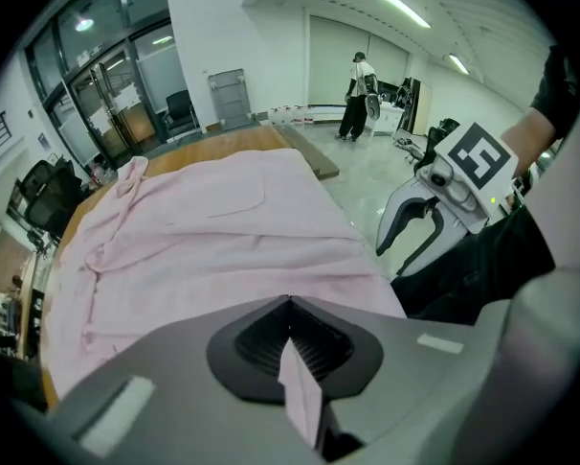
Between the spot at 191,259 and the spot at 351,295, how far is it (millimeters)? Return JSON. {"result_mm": 209}
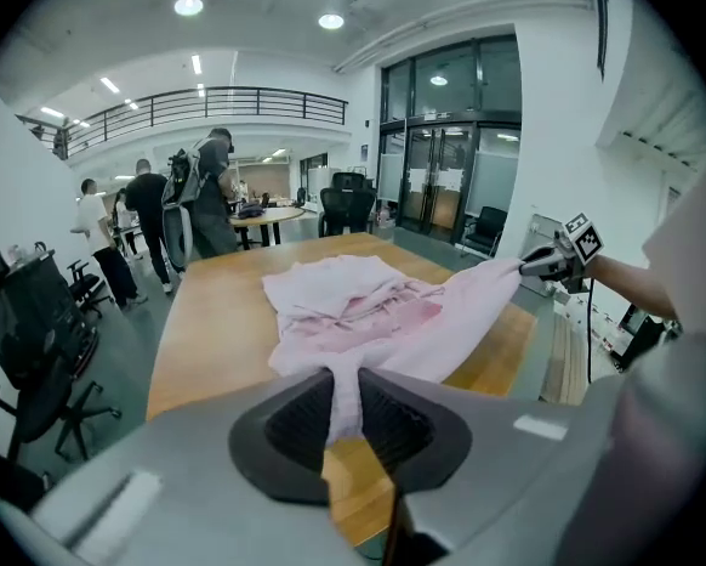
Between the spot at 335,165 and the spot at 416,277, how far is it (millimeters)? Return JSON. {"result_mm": 6427}
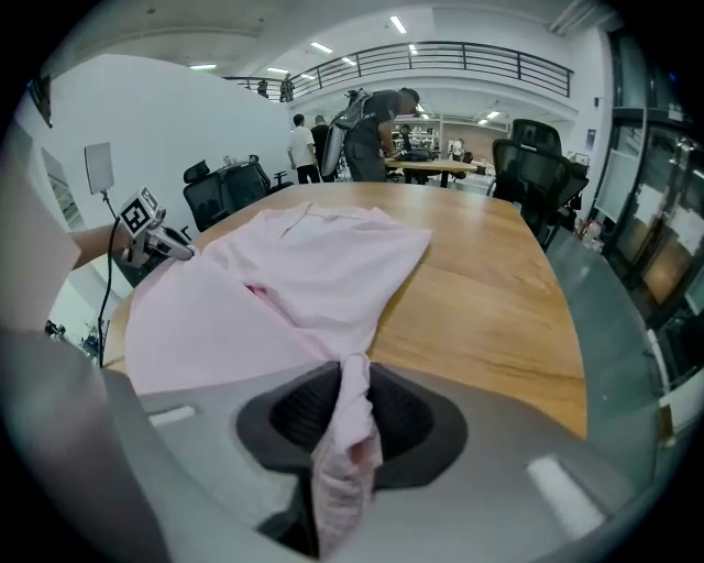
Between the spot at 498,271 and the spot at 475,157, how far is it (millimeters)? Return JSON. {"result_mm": 7203}
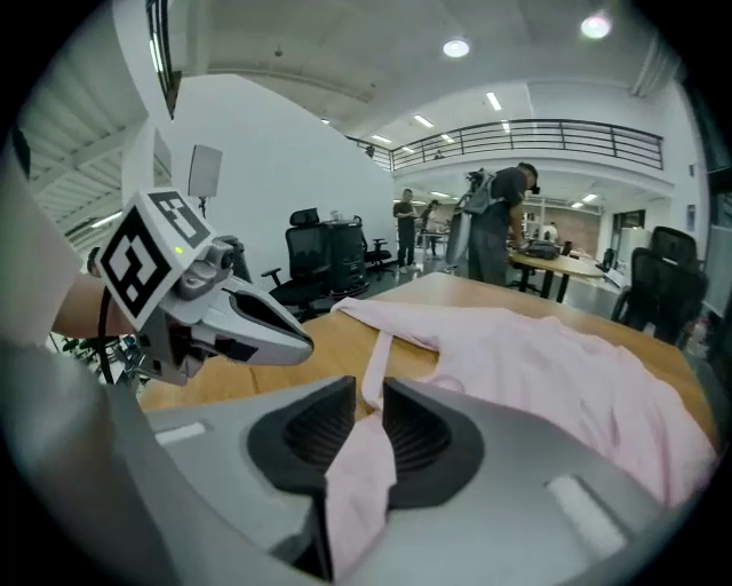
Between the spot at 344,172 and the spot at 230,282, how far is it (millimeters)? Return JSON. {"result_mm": 3392}
